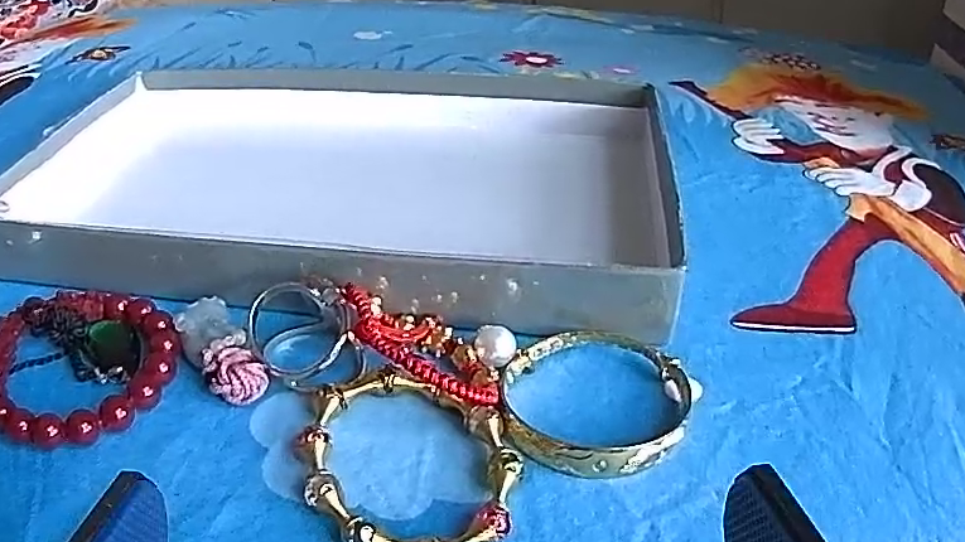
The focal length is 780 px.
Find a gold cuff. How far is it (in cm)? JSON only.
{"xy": [556, 454], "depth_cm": 21.5}
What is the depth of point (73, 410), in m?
0.226
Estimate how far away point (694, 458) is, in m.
0.221
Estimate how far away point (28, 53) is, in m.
0.554
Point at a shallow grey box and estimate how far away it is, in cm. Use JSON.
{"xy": [521, 203], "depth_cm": 34.1}
